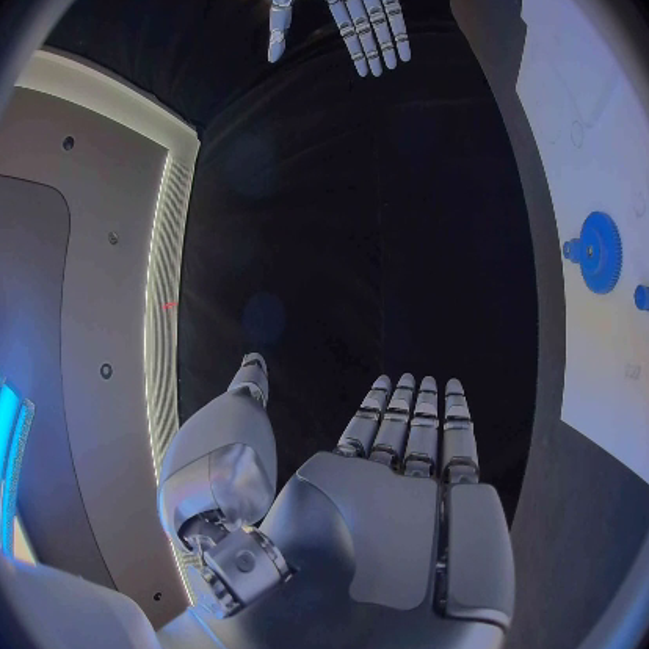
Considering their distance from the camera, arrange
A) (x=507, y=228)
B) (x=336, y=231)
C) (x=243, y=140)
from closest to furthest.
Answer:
1. (x=507, y=228)
2. (x=336, y=231)
3. (x=243, y=140)

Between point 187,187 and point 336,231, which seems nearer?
point 336,231

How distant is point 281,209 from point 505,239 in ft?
2.605

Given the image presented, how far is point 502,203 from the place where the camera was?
1.543ft

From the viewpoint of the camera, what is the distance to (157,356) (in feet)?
3.455

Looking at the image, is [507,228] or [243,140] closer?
[507,228]

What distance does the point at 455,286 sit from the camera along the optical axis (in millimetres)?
543

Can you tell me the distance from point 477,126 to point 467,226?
0.319 meters

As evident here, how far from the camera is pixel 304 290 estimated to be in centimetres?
75.8

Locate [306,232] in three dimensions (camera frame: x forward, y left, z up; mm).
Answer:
(757, 66, 269)

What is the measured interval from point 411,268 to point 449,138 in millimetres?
397

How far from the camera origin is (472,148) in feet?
1.654

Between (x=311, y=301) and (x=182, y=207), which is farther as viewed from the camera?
(x=182, y=207)

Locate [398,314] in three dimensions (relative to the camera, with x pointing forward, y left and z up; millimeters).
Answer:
(618, -222, 25)

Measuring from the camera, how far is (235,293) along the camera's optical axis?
0.916m

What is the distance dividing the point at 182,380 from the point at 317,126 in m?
1.322

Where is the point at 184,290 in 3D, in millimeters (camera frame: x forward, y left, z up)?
(1119, 840, 166)

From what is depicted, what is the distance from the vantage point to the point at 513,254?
46.2 cm

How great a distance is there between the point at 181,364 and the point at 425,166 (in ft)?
4.827

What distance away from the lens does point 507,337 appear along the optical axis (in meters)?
0.475

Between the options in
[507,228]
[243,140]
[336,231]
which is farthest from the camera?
[243,140]

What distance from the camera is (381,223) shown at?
638 mm

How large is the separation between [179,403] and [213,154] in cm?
127.3
